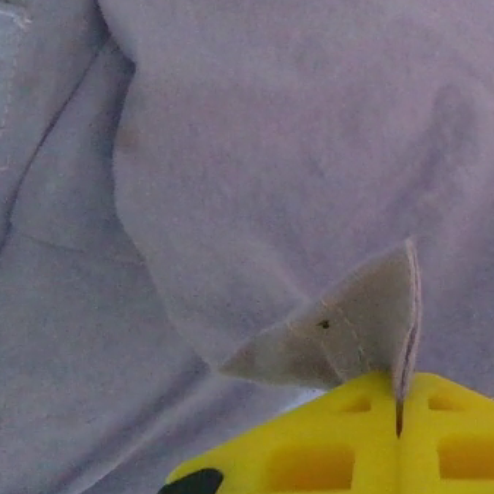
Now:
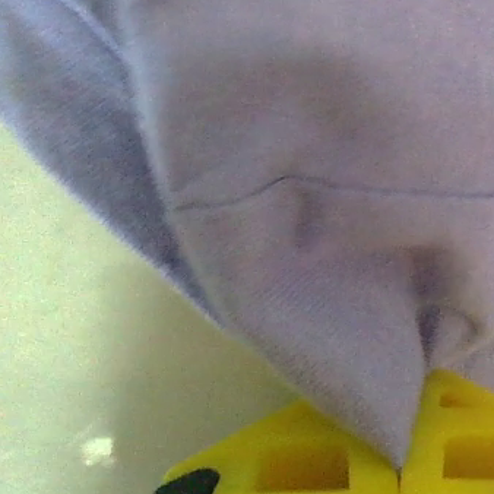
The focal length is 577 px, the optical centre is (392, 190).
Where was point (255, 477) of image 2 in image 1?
on the gripper
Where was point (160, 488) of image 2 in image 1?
on the gripper
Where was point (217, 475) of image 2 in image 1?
on the gripper
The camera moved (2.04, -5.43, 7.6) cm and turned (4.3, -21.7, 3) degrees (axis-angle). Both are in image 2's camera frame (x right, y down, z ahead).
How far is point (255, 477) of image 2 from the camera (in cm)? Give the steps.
In image 1: it moves with the camera, so can't triangulate
Depth by eye ≈ 6.3 cm
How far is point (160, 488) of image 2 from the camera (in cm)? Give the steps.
In image 1: it moves with the camera, so can't triangulate
Depth by eye ≈ 6.1 cm
